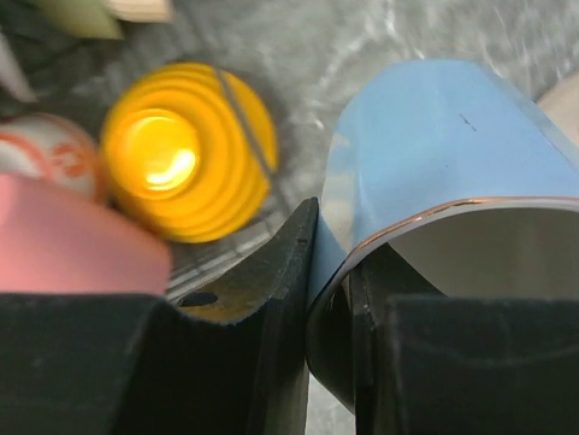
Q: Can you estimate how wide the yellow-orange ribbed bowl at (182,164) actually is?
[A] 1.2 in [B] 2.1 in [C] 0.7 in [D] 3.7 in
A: [D]
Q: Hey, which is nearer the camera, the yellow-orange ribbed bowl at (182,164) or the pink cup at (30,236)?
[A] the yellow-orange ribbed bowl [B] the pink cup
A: [B]
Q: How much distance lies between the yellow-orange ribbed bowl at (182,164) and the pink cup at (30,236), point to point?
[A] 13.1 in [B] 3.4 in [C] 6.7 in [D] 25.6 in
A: [B]
